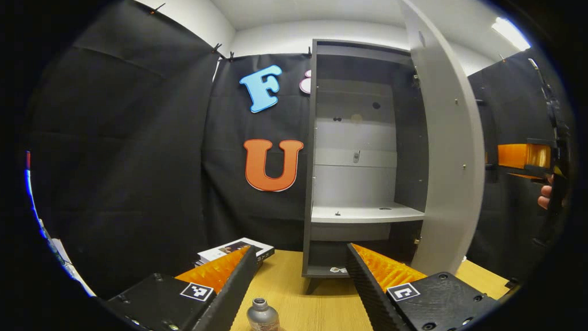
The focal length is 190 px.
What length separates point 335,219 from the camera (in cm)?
43.6

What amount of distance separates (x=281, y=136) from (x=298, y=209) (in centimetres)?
42.3

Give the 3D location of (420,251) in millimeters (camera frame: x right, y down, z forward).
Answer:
(371, 292, 393)

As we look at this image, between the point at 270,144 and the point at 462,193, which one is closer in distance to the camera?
the point at 462,193

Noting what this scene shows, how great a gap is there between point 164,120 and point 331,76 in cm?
81.3

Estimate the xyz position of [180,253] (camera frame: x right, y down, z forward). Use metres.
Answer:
(-0.607, 0.514, 0.722)

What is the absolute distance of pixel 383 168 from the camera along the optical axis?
67.1cm

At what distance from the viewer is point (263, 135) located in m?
0.934

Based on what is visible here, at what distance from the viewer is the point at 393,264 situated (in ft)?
0.315

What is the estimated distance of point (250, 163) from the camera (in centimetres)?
90.9

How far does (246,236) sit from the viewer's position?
0.892 meters

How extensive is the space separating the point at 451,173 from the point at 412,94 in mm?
365

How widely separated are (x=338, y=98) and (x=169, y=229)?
3.465 ft

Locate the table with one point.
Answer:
(319, 309)

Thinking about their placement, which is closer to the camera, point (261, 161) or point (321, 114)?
point (321, 114)

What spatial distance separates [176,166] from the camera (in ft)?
2.530

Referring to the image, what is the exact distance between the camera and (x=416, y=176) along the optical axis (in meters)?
0.508
